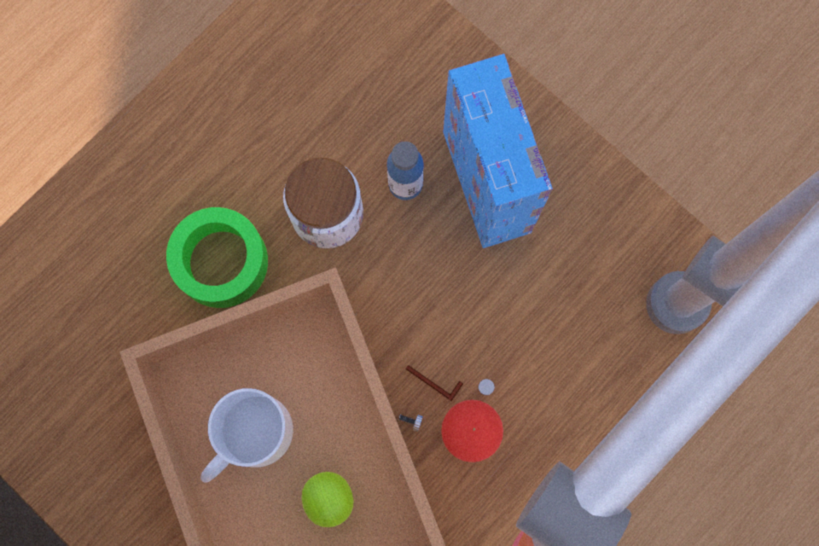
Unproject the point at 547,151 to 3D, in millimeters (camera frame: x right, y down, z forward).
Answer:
(170, -150, 1329)

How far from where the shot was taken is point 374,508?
1.24m

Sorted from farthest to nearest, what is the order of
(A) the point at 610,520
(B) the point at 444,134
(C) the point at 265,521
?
1. (B) the point at 444,134
2. (C) the point at 265,521
3. (A) the point at 610,520

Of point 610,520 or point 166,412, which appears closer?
point 610,520

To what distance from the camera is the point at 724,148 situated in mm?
2316

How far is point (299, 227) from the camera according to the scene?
1.23 metres

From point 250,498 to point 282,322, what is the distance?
209 millimetres

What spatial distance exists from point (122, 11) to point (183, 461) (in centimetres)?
143.1

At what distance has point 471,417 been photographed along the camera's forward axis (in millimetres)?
1204

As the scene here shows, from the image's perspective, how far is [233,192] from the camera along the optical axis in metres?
1.32

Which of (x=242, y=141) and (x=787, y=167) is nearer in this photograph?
(x=242, y=141)

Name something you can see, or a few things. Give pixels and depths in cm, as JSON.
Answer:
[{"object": "mug", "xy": [247, 431], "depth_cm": 125.8}, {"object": "bolt", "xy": [412, 421], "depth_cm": 125.5}]

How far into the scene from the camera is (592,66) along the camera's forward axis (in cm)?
235.2

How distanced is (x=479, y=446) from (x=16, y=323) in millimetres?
571

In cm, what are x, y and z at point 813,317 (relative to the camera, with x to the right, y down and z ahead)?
(84.3, 9.3, 224.6)

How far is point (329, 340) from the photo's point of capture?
4.205ft

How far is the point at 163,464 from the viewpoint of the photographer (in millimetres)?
1184

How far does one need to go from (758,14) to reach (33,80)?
1.60m
